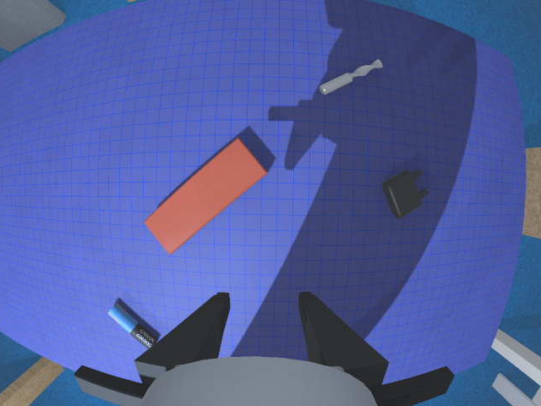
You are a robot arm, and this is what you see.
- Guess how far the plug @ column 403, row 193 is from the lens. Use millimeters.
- 221 millimeters
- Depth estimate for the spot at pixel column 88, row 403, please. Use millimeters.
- 1154 millimeters
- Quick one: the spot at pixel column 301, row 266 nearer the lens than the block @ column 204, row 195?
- No
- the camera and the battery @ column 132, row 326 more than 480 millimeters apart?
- No
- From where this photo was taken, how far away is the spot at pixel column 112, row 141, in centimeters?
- 22.6 centimeters
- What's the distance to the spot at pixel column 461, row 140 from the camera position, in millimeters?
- 235 millimeters
